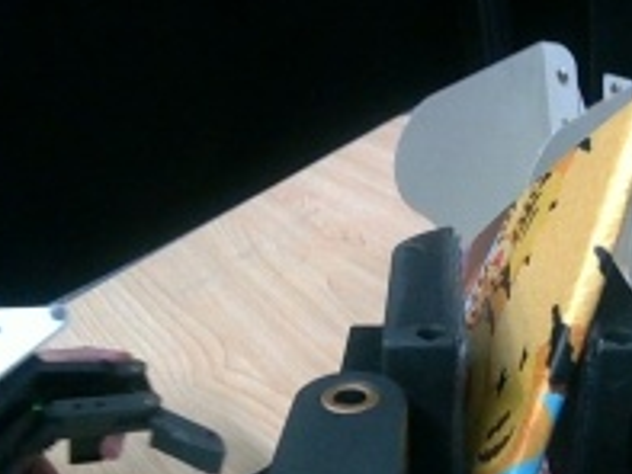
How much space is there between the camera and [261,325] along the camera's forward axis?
0.56m

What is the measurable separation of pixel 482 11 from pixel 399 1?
20.3cm

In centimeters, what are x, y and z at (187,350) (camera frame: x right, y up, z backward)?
(-9.7, -8.9, -56.1)

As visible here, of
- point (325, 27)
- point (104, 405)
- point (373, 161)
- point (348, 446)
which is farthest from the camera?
point (325, 27)

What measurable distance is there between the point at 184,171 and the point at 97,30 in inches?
11.75

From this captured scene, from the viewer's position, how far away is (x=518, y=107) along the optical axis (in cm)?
44.5

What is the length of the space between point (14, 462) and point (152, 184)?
108.2cm

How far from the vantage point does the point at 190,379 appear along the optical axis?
0.53 metres

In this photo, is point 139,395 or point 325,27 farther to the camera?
point 325,27

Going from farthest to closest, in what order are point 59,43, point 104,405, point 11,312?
point 59,43 → point 104,405 → point 11,312

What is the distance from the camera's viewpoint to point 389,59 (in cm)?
160.3

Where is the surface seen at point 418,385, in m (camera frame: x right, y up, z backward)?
(0.012, -0.017, -0.076)

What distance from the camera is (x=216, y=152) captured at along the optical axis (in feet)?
4.71

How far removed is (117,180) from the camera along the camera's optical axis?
1334mm

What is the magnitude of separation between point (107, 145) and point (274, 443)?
95.5 cm

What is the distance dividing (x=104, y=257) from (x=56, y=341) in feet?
2.54

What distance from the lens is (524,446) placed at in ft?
0.24

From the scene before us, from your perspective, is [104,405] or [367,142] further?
[367,142]

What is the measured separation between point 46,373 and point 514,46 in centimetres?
157.5

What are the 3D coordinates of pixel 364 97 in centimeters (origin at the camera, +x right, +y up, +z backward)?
(11.4, 31.7, -159.8)

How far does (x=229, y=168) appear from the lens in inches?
57.52

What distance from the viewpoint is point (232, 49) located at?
1378 millimetres

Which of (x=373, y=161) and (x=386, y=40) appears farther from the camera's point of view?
(x=386, y=40)
